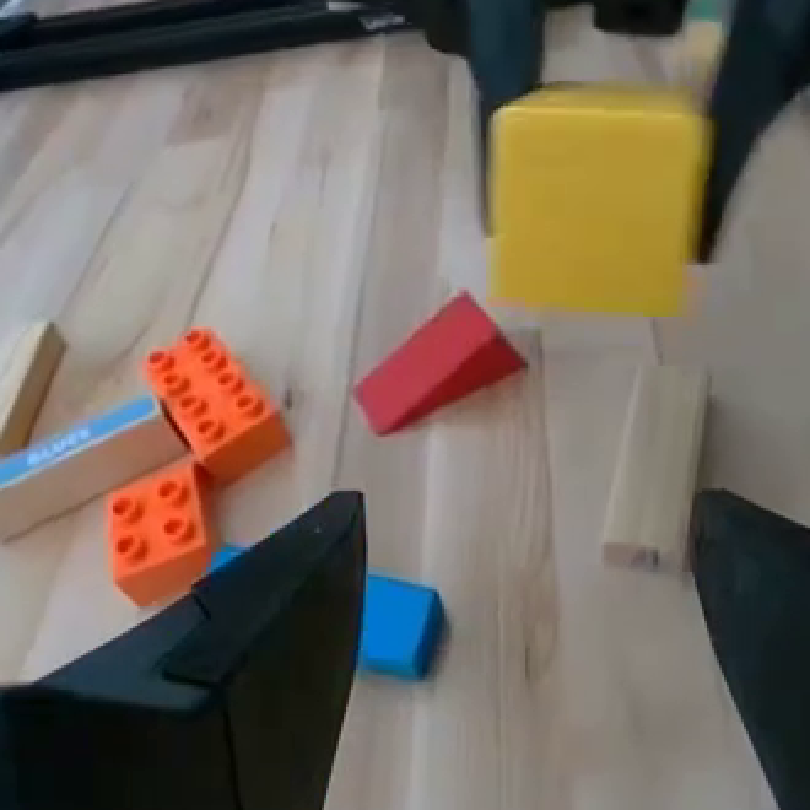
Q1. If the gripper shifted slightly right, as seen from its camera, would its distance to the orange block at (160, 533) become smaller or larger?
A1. larger

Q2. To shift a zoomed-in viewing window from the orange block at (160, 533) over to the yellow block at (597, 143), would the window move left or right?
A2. right

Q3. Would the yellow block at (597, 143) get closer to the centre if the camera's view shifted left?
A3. no

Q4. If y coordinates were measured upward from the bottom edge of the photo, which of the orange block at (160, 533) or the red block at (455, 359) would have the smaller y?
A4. the orange block

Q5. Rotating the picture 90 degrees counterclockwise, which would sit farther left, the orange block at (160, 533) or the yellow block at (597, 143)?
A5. the yellow block

